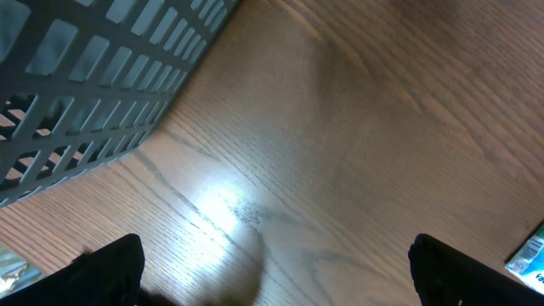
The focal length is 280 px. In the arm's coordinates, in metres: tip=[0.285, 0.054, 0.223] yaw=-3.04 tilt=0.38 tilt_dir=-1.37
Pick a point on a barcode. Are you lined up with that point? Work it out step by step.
Barcode: at (528, 251)
Going straight down, the gripper lands at: (281, 166)
Gap right in the picture: about 0.278 m
Gap up in the picture: about -0.088 m
Picture right, in the arm's axes = (cos(yaw), sin(yaw)) = (cos(-3.04), sin(-3.04)) = (-0.995, -0.101)
Picture up, in the arm's axes = (-sin(yaw), cos(yaw)) = (0.101, -0.995)
Move = gap right * picture right + gap up * picture up = 0.278 * (-0.995, -0.101) + (-0.088) * (0.101, -0.995) = (-0.285, 0.059) m
New position = tip + move = (0.285, 0.054) + (-0.285, 0.059) = (0.000, 0.113) m
Distance to move = sqrt((-0.285)^2 + 0.059^2) = 0.291 m
Lined up (within 0.02 m)? 0.291 >= 0.02, so no
